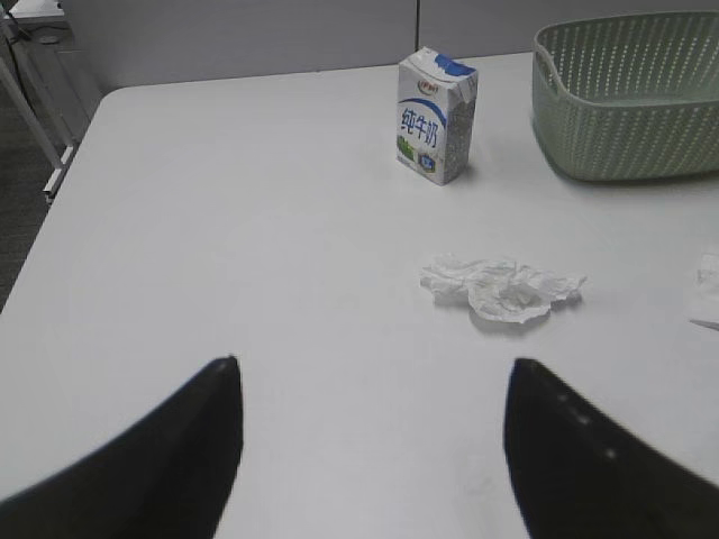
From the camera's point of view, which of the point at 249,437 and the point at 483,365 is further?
the point at 483,365

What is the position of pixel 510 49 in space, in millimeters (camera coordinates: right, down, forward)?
(184, -253, 692)

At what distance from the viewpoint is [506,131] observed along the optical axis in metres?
0.586

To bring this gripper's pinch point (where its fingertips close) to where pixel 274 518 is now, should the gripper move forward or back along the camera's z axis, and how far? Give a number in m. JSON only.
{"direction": "forward", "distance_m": 0.213}

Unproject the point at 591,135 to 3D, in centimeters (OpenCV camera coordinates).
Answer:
(19.3, -10.0, 47.0)

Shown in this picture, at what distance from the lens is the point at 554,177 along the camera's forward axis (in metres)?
0.532

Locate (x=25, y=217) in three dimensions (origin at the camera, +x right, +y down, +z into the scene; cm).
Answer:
(-98.7, -10.4, 162.8)

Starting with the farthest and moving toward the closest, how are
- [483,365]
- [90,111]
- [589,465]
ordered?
[90,111], [483,365], [589,465]

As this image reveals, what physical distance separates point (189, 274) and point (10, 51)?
1.315 meters

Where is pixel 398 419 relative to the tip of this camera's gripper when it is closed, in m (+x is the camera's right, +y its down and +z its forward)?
(0.022, 0.080, 0.252)

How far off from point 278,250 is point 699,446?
0.340m

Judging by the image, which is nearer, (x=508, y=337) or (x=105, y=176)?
(x=508, y=337)

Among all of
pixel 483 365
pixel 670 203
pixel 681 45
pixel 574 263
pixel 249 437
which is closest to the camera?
pixel 249 437

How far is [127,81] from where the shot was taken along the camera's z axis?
0.682 meters

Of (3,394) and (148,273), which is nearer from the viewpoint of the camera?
(3,394)

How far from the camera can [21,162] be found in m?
1.817

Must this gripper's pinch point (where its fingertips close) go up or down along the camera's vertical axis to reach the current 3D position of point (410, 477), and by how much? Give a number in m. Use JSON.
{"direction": "down", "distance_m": 0.108}

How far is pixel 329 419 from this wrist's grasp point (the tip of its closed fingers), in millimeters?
268

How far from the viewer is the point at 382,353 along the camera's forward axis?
0.408 metres

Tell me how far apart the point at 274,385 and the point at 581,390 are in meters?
0.213

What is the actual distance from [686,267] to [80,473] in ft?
1.572

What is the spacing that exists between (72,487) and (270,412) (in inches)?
12.62

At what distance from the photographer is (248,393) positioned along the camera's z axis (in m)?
0.391

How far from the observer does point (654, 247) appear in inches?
18.33

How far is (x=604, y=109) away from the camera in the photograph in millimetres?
446

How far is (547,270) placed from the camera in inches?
17.90

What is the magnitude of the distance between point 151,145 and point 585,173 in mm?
447
